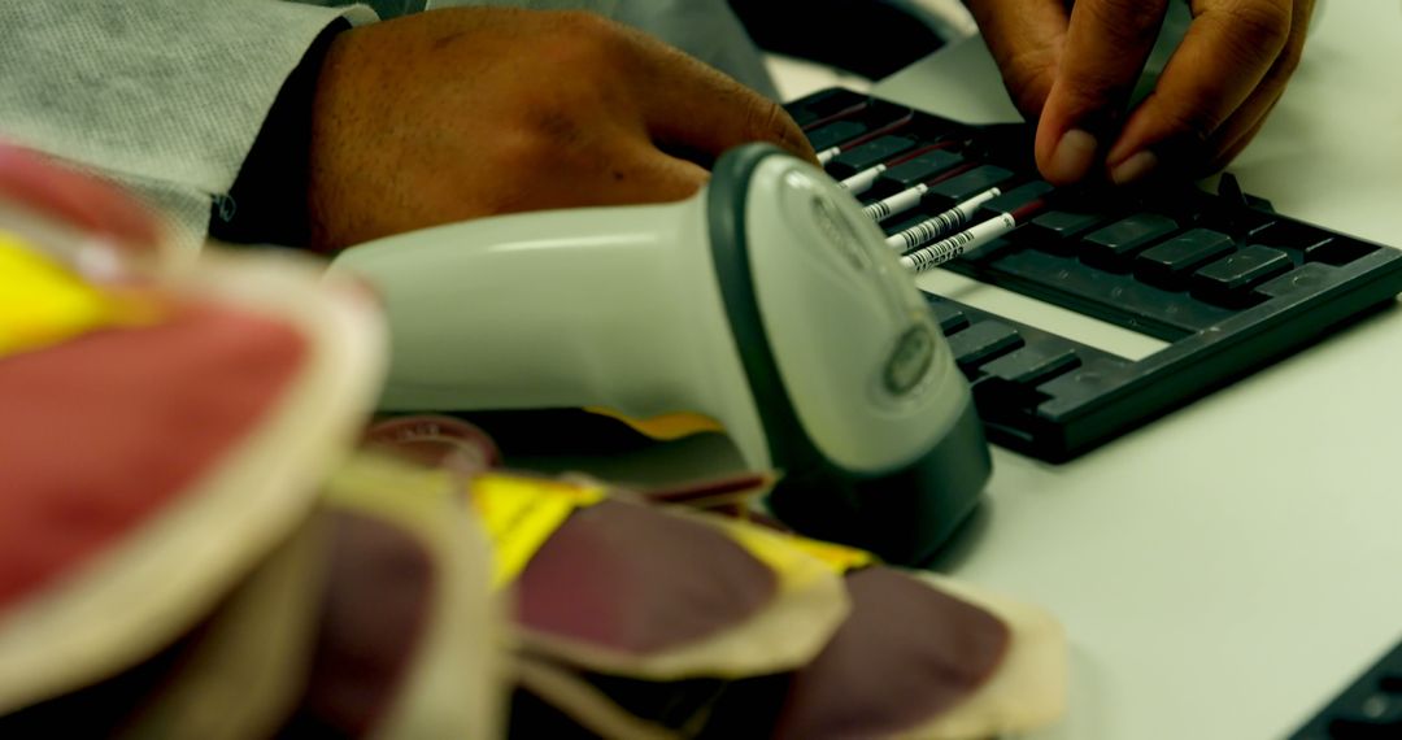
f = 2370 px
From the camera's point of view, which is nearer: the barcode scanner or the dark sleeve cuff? The barcode scanner
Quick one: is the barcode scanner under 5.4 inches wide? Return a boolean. True
